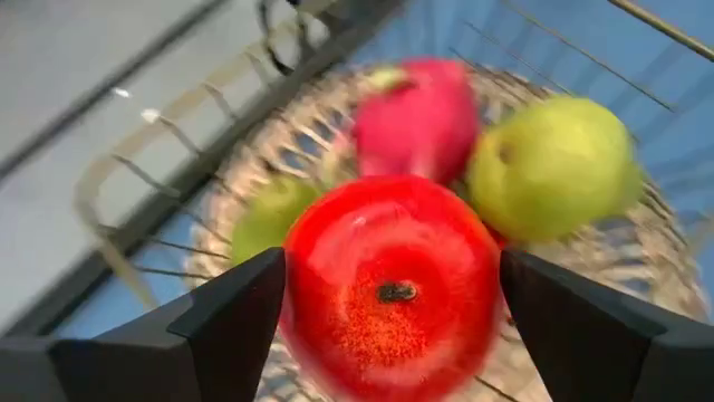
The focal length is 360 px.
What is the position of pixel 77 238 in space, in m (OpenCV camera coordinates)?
(-0.228, 0.027, 0.288)

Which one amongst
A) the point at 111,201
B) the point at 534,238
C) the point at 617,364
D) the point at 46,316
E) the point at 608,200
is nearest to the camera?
the point at 617,364

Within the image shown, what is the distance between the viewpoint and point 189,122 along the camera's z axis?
31.2 centimetres

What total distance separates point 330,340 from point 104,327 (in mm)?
245

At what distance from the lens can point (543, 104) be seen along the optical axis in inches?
6.87

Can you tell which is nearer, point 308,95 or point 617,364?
point 617,364

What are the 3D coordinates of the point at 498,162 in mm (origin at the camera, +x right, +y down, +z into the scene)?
(71, -22, 185)

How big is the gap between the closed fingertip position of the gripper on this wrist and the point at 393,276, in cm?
0.9

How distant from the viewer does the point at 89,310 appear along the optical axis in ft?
0.864

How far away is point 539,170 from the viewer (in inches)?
6.52

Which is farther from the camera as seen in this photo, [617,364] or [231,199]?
[231,199]

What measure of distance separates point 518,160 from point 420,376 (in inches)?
4.73

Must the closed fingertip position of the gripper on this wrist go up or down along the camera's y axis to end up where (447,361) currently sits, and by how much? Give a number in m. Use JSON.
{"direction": "down", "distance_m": 0.023}

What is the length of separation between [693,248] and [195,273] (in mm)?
370

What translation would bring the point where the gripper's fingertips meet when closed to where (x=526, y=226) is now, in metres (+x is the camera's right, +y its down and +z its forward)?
(0.072, -0.008, 0.069)

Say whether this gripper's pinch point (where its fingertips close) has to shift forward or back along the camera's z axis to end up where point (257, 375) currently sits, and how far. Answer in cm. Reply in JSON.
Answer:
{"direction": "back", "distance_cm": 2.3}

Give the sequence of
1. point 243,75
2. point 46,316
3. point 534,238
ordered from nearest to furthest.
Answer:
point 534,238 < point 46,316 < point 243,75

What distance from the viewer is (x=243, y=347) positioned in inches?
3.05

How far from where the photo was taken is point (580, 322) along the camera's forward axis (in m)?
0.072

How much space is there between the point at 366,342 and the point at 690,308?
0.277 meters

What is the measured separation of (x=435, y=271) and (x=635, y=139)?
0.990 ft

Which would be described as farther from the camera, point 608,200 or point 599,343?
point 608,200

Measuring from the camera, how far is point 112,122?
33.4 cm

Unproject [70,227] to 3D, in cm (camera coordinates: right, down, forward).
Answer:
(-23.9, 1.9, 29.4)

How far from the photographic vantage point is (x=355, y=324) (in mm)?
99

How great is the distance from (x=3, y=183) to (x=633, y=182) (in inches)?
18.17

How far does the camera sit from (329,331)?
10.0 cm
